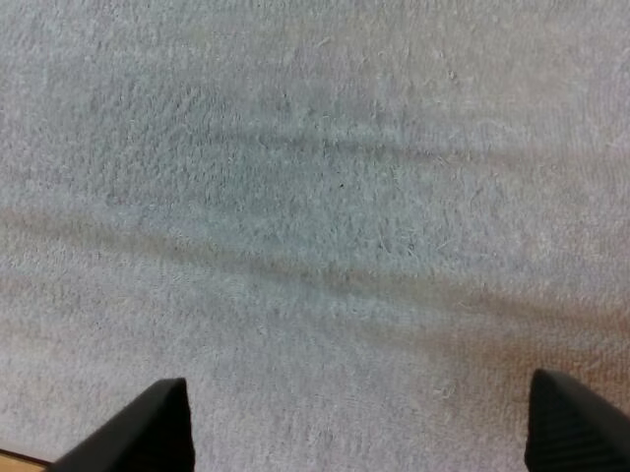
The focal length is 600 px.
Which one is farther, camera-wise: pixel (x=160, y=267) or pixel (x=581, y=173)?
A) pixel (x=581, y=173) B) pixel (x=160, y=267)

B)

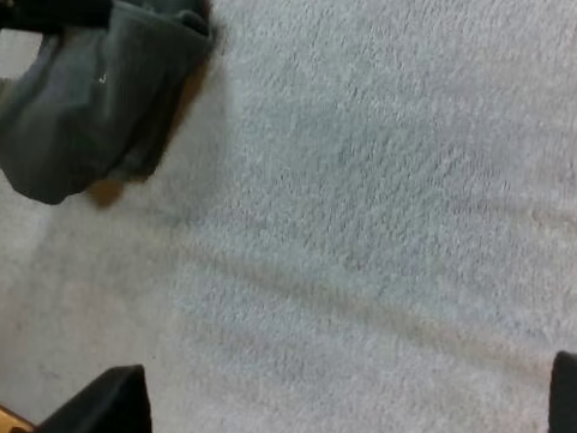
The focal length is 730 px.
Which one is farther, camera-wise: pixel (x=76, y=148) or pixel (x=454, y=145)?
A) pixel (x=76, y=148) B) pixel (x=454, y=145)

A)

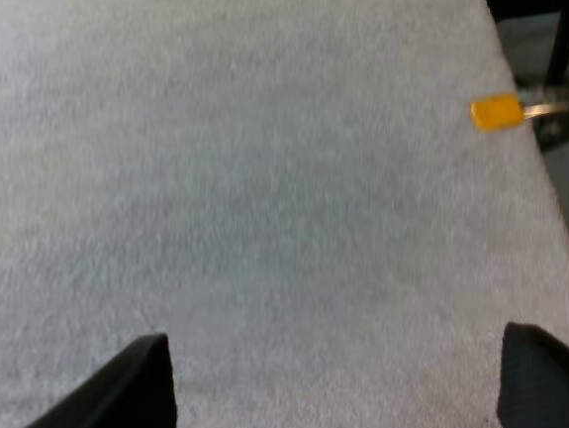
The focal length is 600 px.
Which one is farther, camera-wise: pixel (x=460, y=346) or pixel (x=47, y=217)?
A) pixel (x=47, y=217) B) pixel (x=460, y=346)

A)

